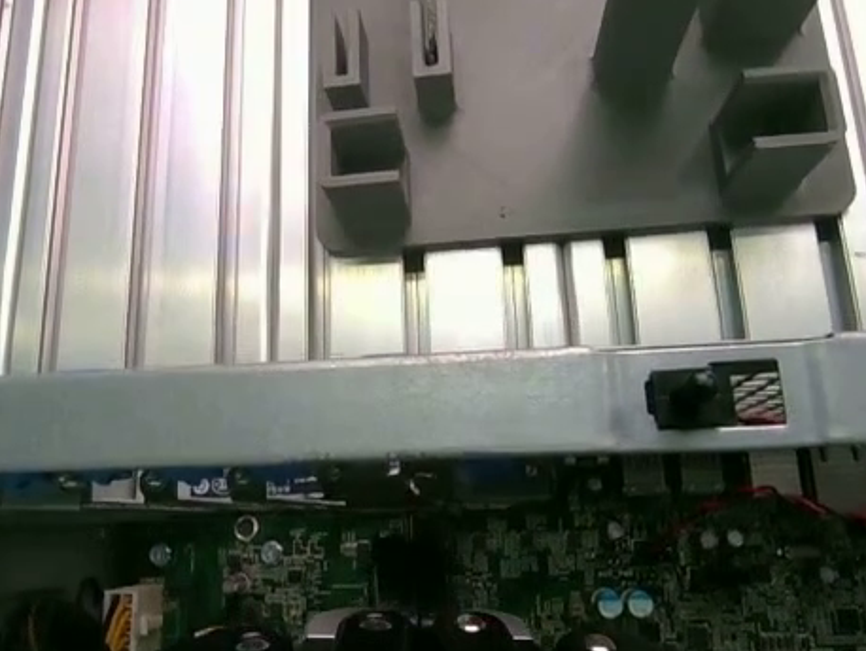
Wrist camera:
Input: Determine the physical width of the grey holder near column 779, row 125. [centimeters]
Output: 4.7 cm
